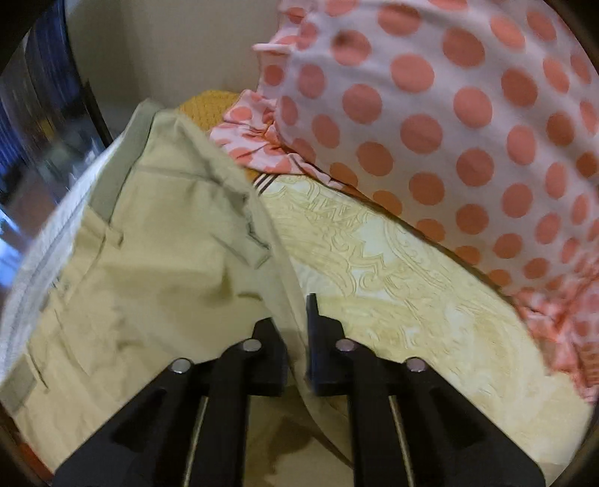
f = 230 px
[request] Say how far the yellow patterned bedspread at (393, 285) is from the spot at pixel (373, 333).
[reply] 3.6 centimeters
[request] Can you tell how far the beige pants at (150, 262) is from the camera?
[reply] 13.2 centimeters
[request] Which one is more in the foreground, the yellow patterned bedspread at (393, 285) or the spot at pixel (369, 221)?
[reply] the yellow patterned bedspread at (393, 285)
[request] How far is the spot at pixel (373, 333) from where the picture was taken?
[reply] 13.0 centimeters
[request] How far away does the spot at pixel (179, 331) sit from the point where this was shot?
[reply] 11.5 centimeters
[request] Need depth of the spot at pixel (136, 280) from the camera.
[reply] 12.6 centimeters
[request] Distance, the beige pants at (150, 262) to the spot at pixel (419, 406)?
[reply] 16.3 centimeters
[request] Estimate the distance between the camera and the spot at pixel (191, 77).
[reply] 36.4 centimeters
